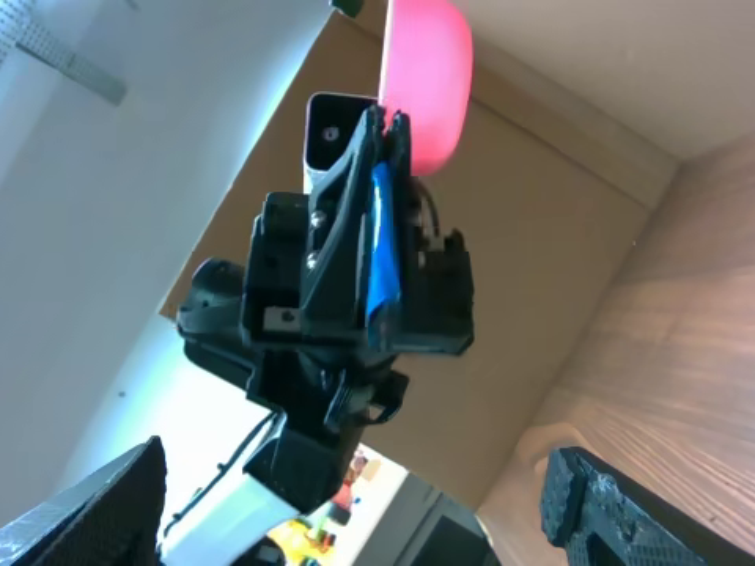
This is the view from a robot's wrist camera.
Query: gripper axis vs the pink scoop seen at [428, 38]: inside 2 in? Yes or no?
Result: no
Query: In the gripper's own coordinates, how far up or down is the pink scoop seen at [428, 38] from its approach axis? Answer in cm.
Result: up 7.5 cm
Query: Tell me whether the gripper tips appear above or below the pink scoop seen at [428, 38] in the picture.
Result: below
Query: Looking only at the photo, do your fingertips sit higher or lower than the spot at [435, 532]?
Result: higher
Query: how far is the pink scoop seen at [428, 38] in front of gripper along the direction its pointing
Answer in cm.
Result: about 12.7 cm
